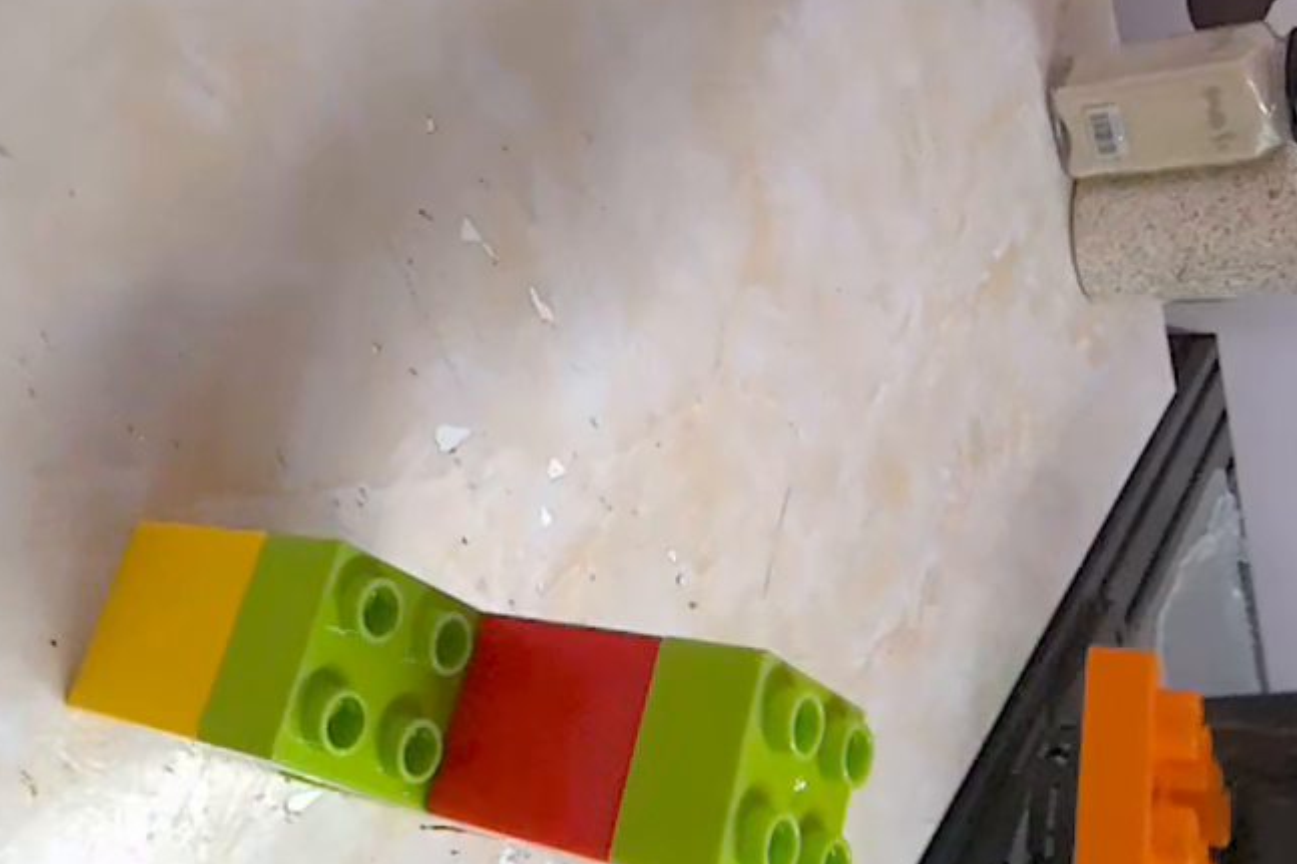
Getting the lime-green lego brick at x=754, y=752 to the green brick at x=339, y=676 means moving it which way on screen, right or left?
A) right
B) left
B)
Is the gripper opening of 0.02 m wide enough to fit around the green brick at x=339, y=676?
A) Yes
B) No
B)
